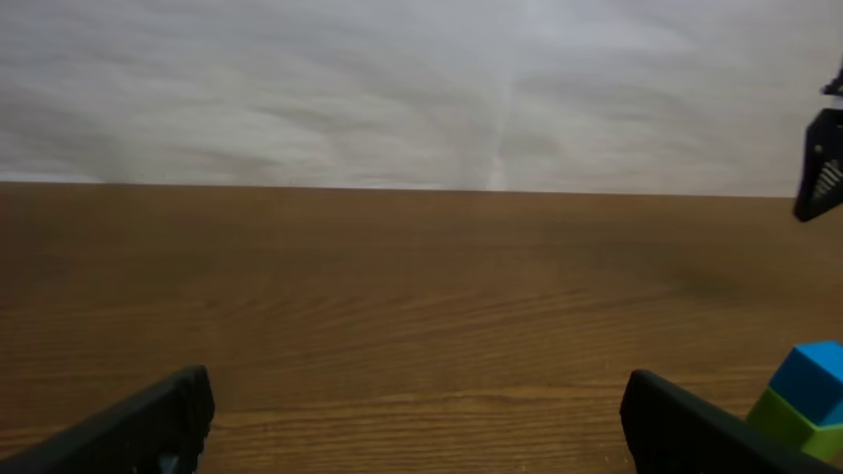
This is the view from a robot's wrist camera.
Report the horizontal and vertical correction that brings the gripper in line with the green cube at (788, 424). Report lengths in millimetres.
right by 189 millimetres; down by 110 millimetres
By how much should the gripper move forward to bring its tips level with the green cube at (788, 424) (millimetres)?
approx. 95 millimetres
